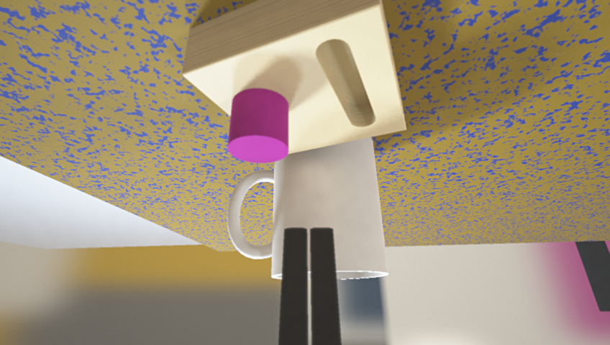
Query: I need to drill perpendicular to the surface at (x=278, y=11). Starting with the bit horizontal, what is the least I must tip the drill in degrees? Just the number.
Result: 0
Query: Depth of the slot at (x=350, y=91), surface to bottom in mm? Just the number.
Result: 16
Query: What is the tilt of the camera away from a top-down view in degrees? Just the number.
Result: 67
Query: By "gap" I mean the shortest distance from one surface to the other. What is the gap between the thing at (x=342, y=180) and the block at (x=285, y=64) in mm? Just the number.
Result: 12
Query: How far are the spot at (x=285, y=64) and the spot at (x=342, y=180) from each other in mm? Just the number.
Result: 101
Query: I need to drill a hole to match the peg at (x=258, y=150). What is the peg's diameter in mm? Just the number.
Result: 30
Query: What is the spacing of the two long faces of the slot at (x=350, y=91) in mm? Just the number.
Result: 15
